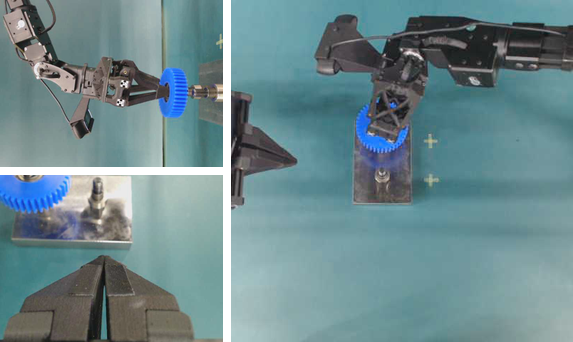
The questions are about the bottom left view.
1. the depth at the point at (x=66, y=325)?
about 76 mm
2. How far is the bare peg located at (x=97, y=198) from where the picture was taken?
about 264 mm
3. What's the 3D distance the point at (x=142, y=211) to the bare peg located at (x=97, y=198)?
about 73 mm
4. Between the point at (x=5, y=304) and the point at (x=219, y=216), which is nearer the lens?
the point at (x=5, y=304)
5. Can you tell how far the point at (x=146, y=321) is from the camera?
about 77 mm
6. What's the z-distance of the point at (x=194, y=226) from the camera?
about 310 mm
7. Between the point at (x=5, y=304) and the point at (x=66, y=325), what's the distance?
about 217 mm
